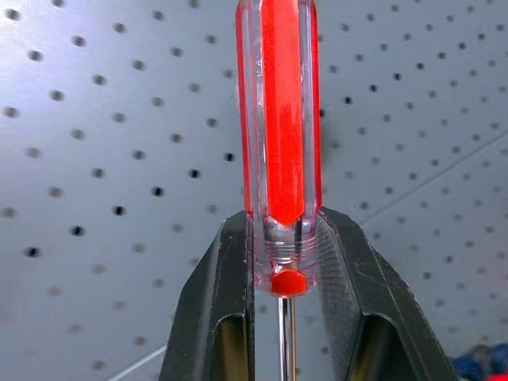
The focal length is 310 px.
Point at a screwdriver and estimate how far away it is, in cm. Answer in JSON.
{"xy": [275, 29], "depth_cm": 8.7}
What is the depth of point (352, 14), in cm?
25.1
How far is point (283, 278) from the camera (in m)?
0.098
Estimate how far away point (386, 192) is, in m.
0.254
